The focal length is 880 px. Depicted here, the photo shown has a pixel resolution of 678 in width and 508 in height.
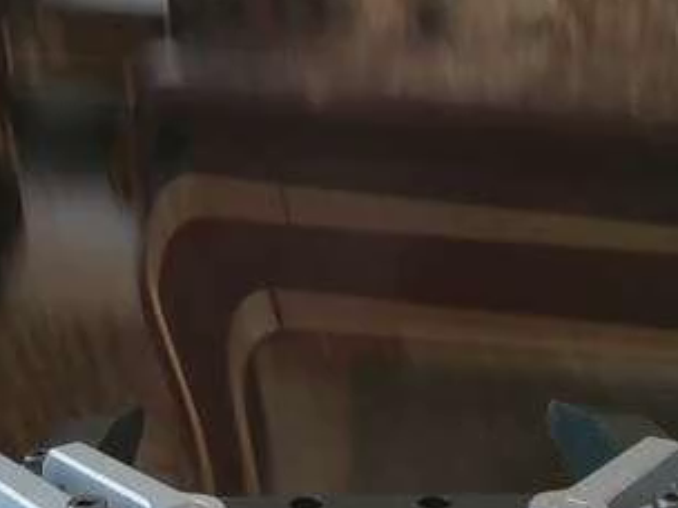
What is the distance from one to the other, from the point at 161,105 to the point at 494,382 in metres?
0.820

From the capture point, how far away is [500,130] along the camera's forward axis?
613 millimetres

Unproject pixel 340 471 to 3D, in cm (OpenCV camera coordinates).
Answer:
(0.1, 25.0, 102.5)

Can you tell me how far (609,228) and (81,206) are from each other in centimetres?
131.0

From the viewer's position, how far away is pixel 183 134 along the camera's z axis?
0.625 metres

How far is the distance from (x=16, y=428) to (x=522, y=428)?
24.81 inches

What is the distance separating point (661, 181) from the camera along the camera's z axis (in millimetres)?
632

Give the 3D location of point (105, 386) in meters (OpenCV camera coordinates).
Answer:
(-0.296, 0.169, 1.117)

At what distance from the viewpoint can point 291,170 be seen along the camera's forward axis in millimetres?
637

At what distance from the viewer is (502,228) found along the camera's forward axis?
65.2cm

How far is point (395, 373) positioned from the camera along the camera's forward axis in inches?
49.83

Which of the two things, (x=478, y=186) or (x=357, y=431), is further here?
(x=357, y=431)

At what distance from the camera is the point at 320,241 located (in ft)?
2.176

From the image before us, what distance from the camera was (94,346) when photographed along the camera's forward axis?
1.208m

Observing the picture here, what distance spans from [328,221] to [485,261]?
0.397ft

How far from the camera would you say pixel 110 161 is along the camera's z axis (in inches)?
75.03

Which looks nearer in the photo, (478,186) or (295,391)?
(478,186)

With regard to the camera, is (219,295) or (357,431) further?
(357,431)

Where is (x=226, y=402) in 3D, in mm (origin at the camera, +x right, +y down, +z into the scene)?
(-93, 122, 729)

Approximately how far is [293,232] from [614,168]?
235 millimetres

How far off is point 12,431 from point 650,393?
2.863ft
